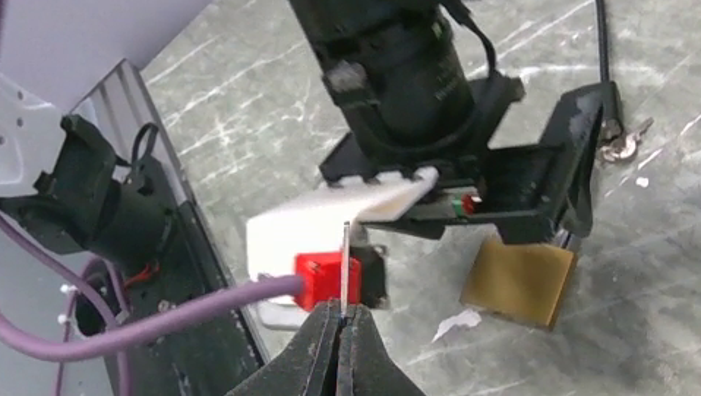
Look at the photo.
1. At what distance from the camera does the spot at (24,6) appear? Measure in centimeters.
68.7 cm.
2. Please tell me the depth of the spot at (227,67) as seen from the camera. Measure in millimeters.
645 mm.
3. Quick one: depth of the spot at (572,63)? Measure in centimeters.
42.3 cm.
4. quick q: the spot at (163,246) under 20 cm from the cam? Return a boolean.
False
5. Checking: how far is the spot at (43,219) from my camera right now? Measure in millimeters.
452 mm.
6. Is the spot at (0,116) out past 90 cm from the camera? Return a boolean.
False
